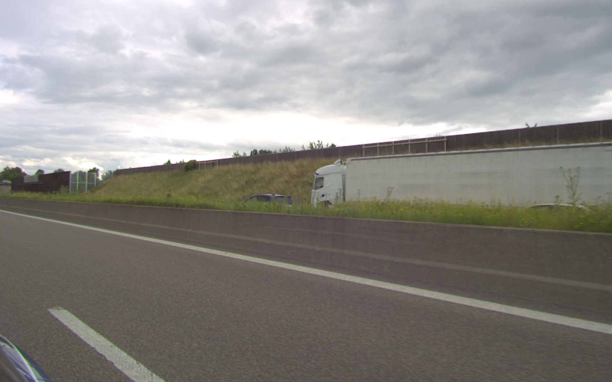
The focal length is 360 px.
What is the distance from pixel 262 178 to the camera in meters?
51.2

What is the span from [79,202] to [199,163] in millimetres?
53143

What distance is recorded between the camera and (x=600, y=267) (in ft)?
14.2

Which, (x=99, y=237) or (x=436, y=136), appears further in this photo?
(x=436, y=136)

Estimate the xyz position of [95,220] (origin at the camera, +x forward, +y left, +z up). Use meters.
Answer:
(16.10, 9.18, -1.25)

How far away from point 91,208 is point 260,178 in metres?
34.8

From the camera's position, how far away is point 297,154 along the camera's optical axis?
52.9m

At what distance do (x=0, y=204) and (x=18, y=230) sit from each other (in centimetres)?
2488

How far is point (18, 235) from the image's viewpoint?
12.6 meters

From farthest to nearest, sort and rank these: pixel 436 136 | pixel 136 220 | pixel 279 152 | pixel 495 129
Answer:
pixel 279 152 → pixel 436 136 → pixel 495 129 → pixel 136 220

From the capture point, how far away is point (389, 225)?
251 inches

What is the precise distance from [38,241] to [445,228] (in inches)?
454

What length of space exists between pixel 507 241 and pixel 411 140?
3715 cm

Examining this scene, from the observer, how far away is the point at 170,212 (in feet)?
38.8

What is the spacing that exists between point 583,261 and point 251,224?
258 inches

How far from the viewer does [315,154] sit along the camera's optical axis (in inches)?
1984

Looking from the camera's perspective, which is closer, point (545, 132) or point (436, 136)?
point (545, 132)

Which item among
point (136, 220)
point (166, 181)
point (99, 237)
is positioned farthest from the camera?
point (166, 181)

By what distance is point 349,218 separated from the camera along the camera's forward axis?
6.98 meters

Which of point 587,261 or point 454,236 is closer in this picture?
point 587,261

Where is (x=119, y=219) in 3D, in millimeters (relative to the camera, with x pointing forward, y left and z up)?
(14407, 7278, -1074)

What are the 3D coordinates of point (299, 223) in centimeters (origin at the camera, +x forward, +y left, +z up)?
(781, 12, -68)

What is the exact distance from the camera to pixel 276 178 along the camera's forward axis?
49.4 meters
